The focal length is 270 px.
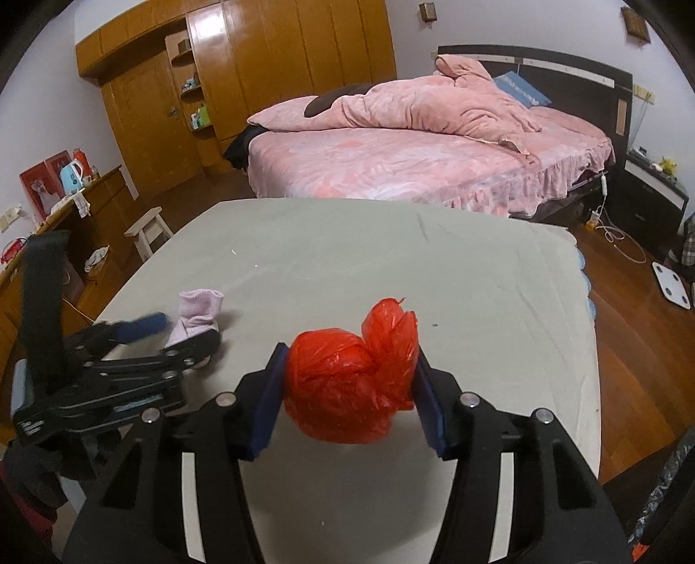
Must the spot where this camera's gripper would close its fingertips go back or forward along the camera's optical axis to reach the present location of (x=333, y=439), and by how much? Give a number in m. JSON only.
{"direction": "back", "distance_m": 0.026}

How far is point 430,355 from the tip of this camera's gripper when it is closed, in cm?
6.9

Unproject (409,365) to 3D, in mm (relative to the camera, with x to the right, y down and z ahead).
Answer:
(23, 31, 98)

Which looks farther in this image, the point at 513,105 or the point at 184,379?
the point at 513,105

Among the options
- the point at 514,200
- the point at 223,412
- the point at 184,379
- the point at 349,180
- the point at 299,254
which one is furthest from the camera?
the point at 514,200

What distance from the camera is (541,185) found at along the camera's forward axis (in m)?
0.671

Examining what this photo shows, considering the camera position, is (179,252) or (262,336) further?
(179,252)

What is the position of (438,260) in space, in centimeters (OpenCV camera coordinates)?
(8.4, -2.3, 23.7)

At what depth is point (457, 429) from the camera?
6.6cm

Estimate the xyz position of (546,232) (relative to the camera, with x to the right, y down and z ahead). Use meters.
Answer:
(0.234, -0.062, 0.247)

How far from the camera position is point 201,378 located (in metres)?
0.181

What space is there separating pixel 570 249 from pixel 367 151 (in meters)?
0.586

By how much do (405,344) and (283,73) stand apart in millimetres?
3150

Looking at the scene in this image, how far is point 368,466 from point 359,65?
11.559 ft

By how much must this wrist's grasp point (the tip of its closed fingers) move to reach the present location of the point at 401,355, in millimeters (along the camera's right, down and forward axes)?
(19, -9, -31)

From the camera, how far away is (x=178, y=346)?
14.3 cm

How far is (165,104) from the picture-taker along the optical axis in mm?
2059

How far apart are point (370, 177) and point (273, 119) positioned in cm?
109.8

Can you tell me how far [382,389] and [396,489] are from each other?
0.074 meters

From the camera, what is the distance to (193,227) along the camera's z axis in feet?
1.296

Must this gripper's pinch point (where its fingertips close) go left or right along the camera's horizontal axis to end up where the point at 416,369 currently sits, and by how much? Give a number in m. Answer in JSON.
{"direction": "right", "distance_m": 0.025}

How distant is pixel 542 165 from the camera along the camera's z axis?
2.071 feet

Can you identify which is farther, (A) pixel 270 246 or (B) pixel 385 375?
(A) pixel 270 246

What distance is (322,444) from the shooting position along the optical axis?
0.452 feet

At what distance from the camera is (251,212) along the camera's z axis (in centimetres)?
38.1

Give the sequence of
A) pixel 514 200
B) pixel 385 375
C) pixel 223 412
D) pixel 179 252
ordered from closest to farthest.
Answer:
pixel 223 412 → pixel 385 375 → pixel 179 252 → pixel 514 200

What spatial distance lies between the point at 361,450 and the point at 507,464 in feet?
0.287
